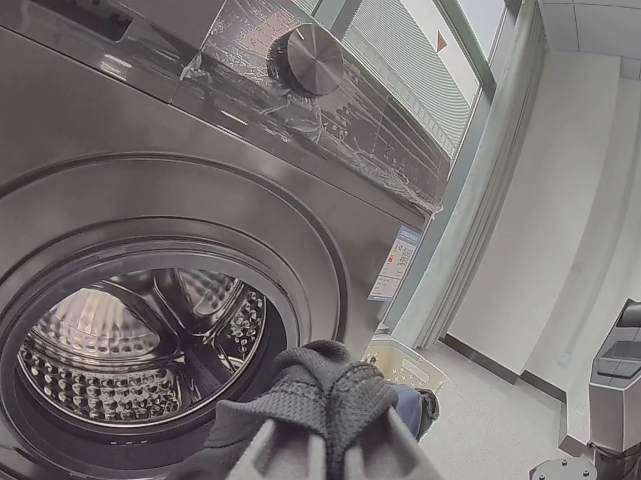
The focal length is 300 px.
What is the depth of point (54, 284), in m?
0.162
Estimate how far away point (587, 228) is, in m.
1.890
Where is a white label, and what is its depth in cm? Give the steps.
Location: (403, 251)
Endpoints: (379, 301), (413, 230)
Size in the image = sqrt((413 - 379)^2 + (301 - 230)^2) = 79 px
Real size: about 11.1 cm
Distance = focal length * real size / size in the image = 300 * 11.1 / 79 = 42.2 cm
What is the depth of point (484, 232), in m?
2.087
